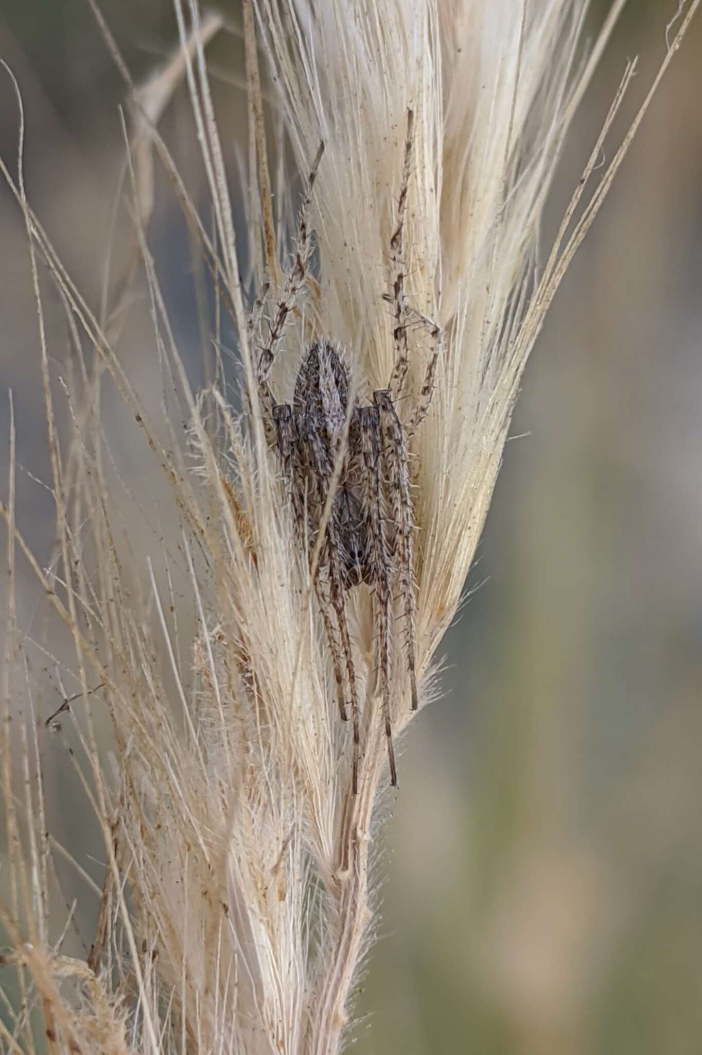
In camera coordinates, the spider located at (x=356, y=470) has a depth of 4 cm.
The length of the spider located at (x=356, y=470) is about 3 cm.
